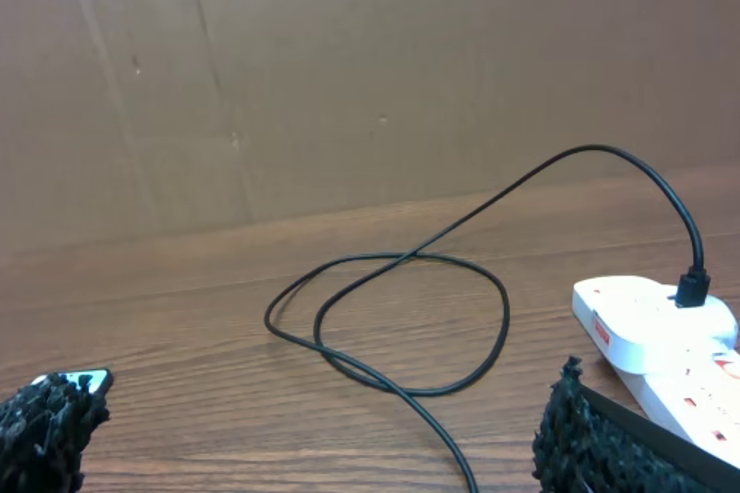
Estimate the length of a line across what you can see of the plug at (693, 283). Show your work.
True size ≈ 2.3 cm
Edge pixels: (689, 307), (697, 268)
Apparent size = √((697 - 689)² + (307 - 268)²) = 40 px
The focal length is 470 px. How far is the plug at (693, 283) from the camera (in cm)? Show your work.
Depth = focal length × true size / apparent size = 470 × 2.3 / 40 = 27.0 cm
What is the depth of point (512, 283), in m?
0.430
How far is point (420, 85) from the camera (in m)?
0.570
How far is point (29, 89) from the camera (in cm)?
61.3
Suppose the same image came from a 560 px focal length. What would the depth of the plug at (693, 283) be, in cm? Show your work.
Depth = focal length × true size / apparent size = 560 × 2.3 / 40 = 32.2 cm
